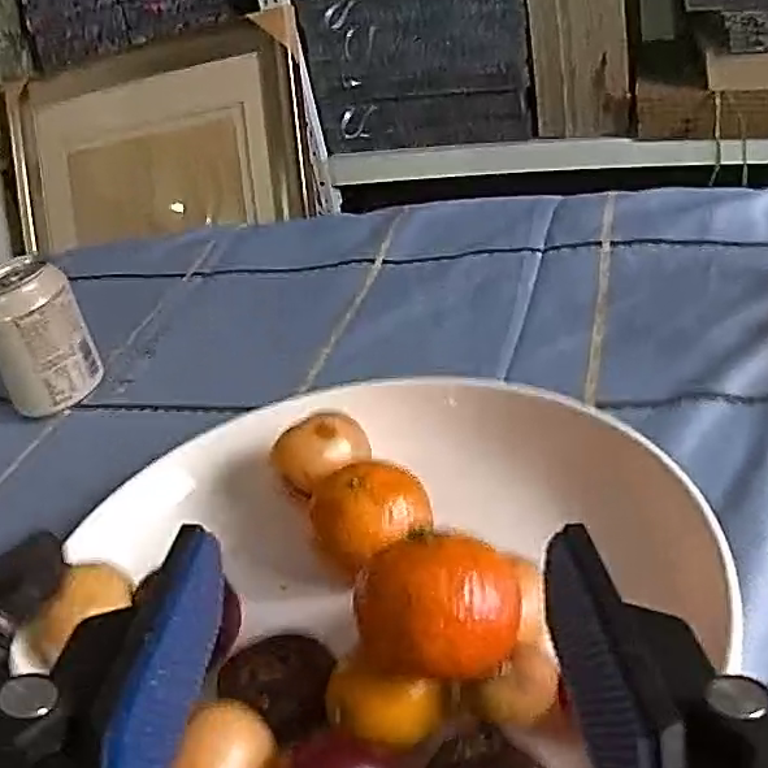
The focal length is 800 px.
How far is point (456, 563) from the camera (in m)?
0.207
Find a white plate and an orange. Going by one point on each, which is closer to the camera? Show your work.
White plate: pixel (511, 463), depth ≈ 33.0 cm
Orange: pixel (439, 603), depth ≈ 20.0 cm
Comparison: 20.0 < 33.0
Closer to the camera: orange
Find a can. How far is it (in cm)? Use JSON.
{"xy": [27, 316], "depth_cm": 43.6}
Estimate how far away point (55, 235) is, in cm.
150.4
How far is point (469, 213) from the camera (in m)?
0.583
